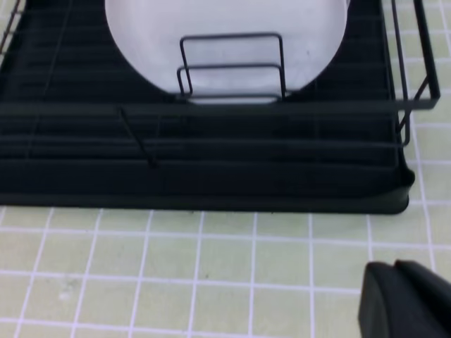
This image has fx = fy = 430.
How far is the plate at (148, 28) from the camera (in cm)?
36.0
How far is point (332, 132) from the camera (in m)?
0.399
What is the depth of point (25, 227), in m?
0.402
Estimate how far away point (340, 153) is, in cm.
39.0
